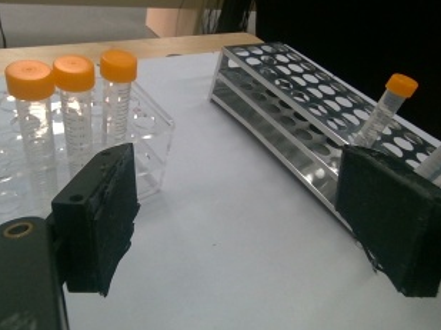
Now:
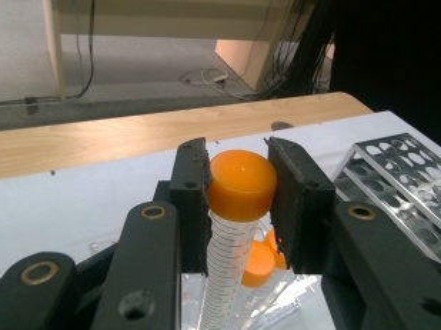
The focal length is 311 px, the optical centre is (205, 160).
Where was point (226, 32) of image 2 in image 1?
[149, 0]
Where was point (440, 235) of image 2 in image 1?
[298, 119]
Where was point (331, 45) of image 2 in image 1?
[253, 11]
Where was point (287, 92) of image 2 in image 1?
hidden
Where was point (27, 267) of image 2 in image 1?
on the gripper
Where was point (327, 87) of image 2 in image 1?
hidden
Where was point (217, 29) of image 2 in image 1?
out of view
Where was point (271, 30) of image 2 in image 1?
out of view
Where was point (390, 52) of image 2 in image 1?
[303, 8]
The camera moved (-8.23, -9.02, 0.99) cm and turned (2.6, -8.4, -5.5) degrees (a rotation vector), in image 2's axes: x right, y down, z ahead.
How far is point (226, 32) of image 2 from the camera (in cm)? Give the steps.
Same point in image 1: (149, 0)
Lens distortion: small
Corrected for the turn = (149, 0) rotated by (-2.6, 8.4, 5.5) degrees = (210, 17)
Disparity in x = 210 − 226 = -16 px
Pixels from centre = 210 − 205 = 5 px
Depth = (focal length × move right − pixels from centre × move ahead) ÷ disparity = (311 × (-8.23) − 5 × 0.99) ÷ (-16) = (-2559.53 − 4.95) ÷ (-16) = -2564.48 ÷ (-16) = 160.3 cm
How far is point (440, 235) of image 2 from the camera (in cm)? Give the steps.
Same point in image 1: (298, 119)
Lens distortion: small
Corrected for the turn = (298, 119) rotated by (-2.6, 8.4, 5.5) degrees = (353, 143)
Disparity in y = 143 − 235 = -92 px
Pixels from centre = 143 − 160 = -17 px
Depth = (focal length × move down − pixels from centre × move ahead) ÷ disparity = (311 × (-9.02) − (-17) × 0.99) ÷ (-92) = (-2805.22 − (-16.83)) ÷ (-92) = -2788.39 ÷ (-92) = 30.3 cm
